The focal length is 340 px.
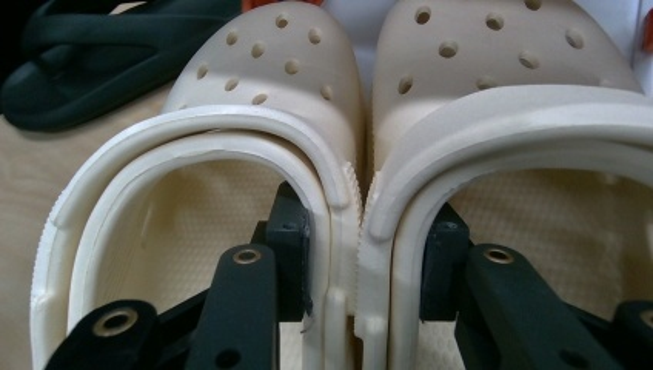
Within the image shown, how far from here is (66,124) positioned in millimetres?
287

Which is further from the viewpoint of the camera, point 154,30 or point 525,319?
point 154,30

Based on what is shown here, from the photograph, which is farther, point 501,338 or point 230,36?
point 230,36

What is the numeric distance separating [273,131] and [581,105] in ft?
0.21

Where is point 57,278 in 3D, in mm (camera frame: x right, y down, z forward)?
(-73, 25, 91)

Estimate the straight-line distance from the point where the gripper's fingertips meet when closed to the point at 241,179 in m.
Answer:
0.07

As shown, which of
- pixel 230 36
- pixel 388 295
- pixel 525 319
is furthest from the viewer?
pixel 230 36

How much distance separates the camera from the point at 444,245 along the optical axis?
2.97 inches

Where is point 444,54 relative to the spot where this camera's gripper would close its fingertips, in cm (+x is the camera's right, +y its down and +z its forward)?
(3.2, -5.3, 0.2)

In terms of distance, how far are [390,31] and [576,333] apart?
0.414 feet

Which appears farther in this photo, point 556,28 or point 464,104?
point 556,28

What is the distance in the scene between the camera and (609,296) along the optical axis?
0.319 feet

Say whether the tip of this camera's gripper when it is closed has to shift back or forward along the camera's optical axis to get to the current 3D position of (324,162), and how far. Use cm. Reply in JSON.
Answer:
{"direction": "back", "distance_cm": 2.9}

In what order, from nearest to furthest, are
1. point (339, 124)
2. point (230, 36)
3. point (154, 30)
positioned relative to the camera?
point (339, 124), point (230, 36), point (154, 30)

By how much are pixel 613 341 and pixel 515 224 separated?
76 millimetres

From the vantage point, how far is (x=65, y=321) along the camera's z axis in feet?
0.31

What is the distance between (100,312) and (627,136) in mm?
101

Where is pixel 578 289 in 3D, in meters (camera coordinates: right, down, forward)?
(0.081, 0.033, 0.105)

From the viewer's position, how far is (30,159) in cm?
28.7

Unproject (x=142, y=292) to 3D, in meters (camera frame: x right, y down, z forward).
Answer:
(-0.072, 0.042, 0.131)

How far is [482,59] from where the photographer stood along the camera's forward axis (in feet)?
0.31

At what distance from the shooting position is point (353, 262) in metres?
0.09

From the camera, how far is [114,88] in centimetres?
28.0

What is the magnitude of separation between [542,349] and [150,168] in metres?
0.09

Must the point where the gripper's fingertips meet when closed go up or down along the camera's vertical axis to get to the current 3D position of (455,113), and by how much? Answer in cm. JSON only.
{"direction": "up", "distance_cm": 2.4}

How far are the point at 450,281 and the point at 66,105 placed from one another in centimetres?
33.5

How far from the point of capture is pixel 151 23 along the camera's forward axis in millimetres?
269
